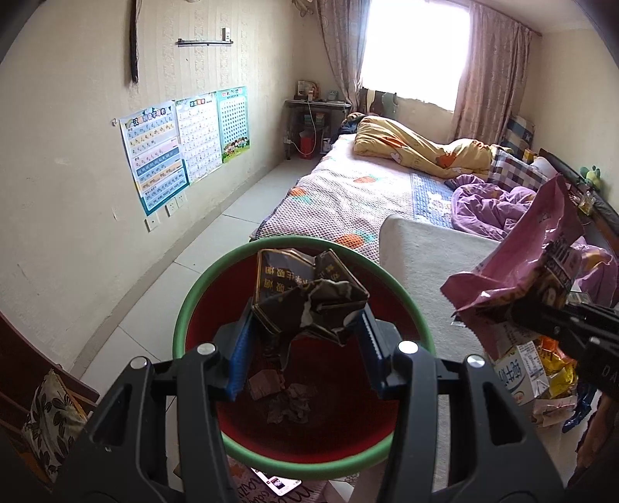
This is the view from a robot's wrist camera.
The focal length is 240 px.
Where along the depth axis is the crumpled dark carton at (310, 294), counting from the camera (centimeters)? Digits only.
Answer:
9.0
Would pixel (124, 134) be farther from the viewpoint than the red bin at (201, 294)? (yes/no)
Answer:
Yes.
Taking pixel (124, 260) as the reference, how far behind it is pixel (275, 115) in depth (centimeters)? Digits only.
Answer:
120.4
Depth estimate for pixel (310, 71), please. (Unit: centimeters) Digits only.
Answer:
228.8
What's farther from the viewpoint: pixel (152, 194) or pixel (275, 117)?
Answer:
pixel (275, 117)
